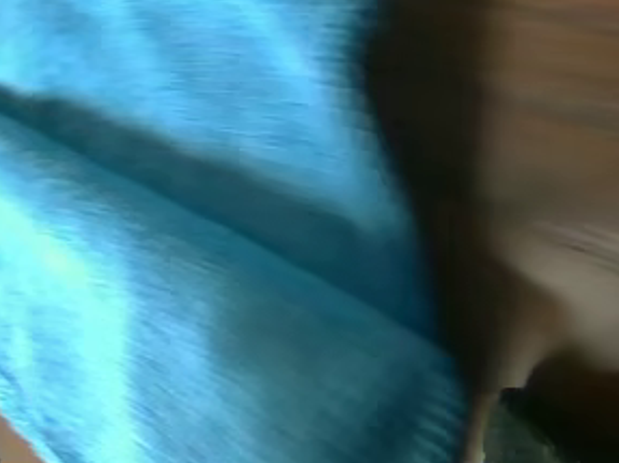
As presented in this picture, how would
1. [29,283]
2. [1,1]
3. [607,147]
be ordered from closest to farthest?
[607,147]
[29,283]
[1,1]

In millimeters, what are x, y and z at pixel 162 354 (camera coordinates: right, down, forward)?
(-24, 20, 113)

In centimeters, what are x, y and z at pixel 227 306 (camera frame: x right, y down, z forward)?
(-1.3, 1.2, 10.8)

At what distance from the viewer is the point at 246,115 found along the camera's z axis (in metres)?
0.12

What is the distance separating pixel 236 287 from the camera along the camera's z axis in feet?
0.36

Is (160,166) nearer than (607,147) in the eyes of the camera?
No

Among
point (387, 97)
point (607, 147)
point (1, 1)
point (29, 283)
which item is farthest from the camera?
point (1, 1)

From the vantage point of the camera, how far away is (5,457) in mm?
227

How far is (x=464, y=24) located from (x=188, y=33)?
56mm

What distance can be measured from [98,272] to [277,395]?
1.96 inches

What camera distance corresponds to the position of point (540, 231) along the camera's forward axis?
0.310ft

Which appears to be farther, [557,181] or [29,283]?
[29,283]

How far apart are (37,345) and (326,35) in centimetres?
10.9

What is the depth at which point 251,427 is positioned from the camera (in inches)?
3.92

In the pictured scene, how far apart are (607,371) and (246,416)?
1.85 inches

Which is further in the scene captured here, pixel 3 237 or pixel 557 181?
pixel 3 237

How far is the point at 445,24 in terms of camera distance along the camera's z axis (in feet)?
0.33

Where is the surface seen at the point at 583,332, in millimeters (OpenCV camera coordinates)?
(34, 13, 92)

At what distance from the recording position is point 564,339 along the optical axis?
9.4cm

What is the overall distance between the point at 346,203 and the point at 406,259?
0.043 feet

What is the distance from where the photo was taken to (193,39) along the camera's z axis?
0.430 ft

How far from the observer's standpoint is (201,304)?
0.360 ft

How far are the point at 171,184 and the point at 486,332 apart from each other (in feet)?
0.23
